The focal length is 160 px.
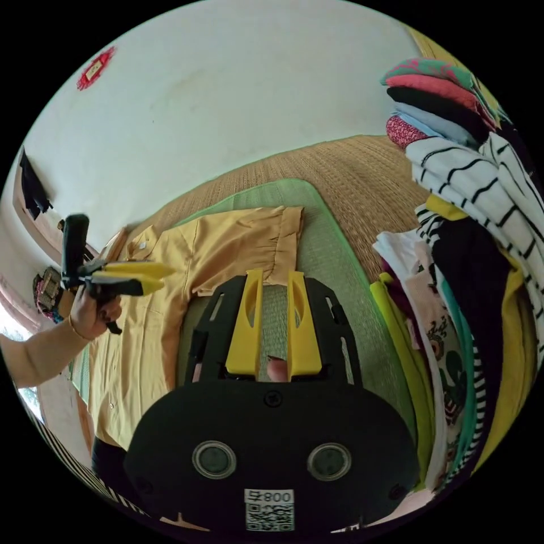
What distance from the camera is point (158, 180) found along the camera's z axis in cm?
61.5

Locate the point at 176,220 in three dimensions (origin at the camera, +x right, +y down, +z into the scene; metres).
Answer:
(-0.405, -0.226, 0.560)

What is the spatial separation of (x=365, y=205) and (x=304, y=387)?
1.256 feet

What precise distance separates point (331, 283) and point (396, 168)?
48.9 centimetres

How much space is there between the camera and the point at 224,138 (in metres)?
0.53

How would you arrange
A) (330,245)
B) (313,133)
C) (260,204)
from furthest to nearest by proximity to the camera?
(313,133), (260,204), (330,245)

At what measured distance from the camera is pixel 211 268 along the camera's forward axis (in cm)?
31.8

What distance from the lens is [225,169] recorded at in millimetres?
661

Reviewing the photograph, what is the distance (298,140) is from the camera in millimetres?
583

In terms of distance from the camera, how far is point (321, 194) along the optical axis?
0.37 m

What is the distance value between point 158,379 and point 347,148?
0.93 metres

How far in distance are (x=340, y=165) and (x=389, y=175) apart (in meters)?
0.17

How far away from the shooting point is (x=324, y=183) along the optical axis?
39.4cm

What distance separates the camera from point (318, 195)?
1.219 feet

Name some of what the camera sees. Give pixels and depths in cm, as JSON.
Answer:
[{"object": "straw mat", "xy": [351, 175], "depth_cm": 38.3}]

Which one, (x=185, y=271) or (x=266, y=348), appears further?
(x=185, y=271)

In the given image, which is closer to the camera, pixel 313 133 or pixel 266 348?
pixel 266 348

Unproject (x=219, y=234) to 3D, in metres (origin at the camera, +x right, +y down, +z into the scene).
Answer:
(-0.138, -0.100, 0.375)
